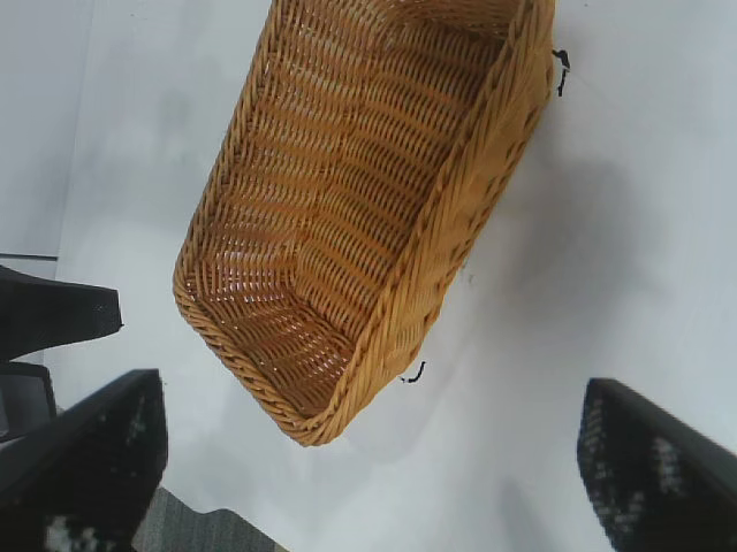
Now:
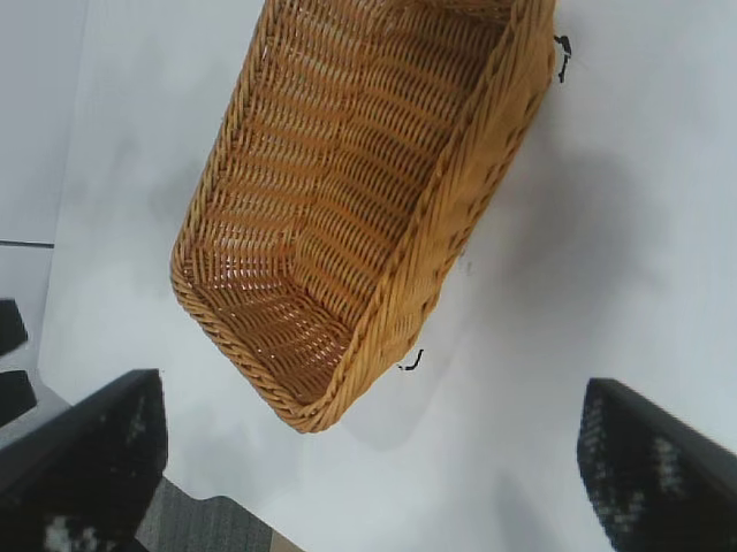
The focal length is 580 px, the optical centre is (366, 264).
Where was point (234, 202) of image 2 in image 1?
[237, 216]
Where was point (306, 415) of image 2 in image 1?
[309, 428]
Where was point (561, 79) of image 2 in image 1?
[560, 93]
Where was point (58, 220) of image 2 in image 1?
[61, 233]
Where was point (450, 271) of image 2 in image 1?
[452, 284]
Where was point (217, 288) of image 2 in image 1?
[219, 300]
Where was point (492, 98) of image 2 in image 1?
[491, 112]
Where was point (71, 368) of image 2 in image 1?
[74, 381]
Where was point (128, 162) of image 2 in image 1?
[131, 176]
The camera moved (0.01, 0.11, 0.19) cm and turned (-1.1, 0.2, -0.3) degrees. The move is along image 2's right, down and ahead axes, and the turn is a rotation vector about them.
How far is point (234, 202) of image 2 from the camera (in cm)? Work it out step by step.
In image 1: (237, 216)
Lens distortion: small
Corrected for the turn = (237, 216) rotated by (1.1, -0.2, 0.3) degrees = (235, 204)
Parallax in y = 204 - 202 = 2 px, too small to triangulate
Depth by eye ≈ 39.1 cm
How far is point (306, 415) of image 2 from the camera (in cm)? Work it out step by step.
In image 1: (309, 428)
Lens distortion: small
Corrected for the turn = (309, 428) rotated by (1.1, -0.2, 0.3) degrees = (306, 416)
Parallax in y = 416 - 415 = 1 px, too small to triangulate
Depth by eye ≈ 31.2 cm
